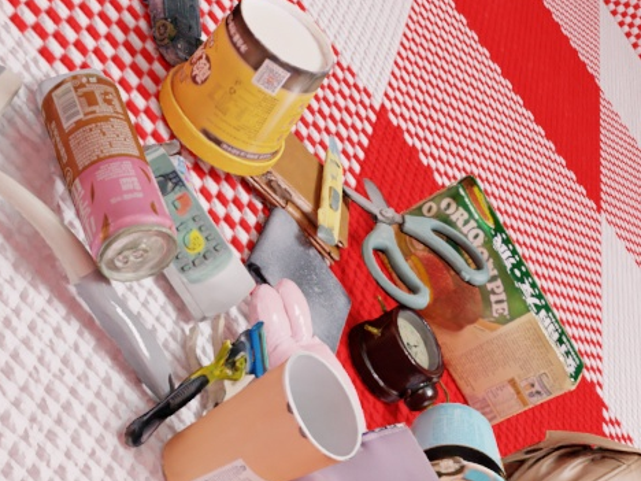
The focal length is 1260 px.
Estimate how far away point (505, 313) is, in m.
1.260
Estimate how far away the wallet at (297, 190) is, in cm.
117.2
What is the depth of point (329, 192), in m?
1.166
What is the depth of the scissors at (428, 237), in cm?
120.7
